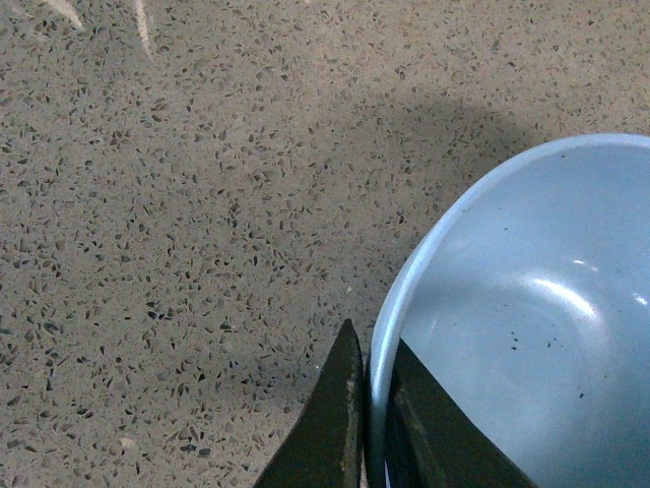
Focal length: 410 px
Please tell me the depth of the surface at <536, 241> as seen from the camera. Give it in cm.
around 12.5 cm
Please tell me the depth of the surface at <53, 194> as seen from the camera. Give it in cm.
around 12.6 cm
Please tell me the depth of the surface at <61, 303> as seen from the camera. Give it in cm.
around 12.1 cm
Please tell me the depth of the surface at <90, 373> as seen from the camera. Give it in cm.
around 11.9 cm
